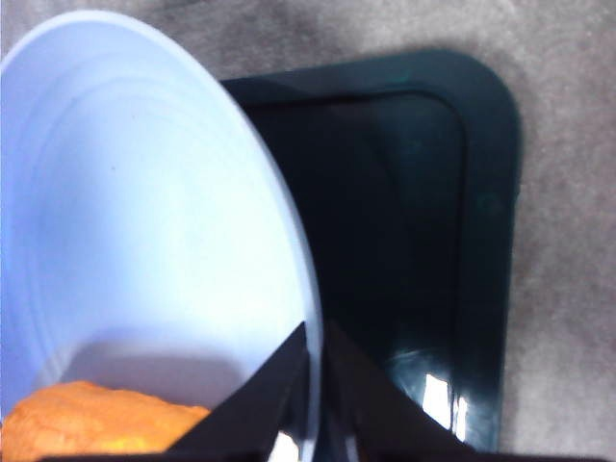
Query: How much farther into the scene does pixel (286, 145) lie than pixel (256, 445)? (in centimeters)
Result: 8.1 centimetres.
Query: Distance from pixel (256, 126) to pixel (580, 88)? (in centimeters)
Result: Close to 9.7 centimetres.
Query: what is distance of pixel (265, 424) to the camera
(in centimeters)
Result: About 7.1 centimetres from the camera.
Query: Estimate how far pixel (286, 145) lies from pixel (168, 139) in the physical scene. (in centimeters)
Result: It comes to 3.9 centimetres.
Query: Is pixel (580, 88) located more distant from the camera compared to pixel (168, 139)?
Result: no
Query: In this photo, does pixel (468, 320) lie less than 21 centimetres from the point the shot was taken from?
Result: yes
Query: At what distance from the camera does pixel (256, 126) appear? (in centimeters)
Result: Approximately 15.3 centimetres.
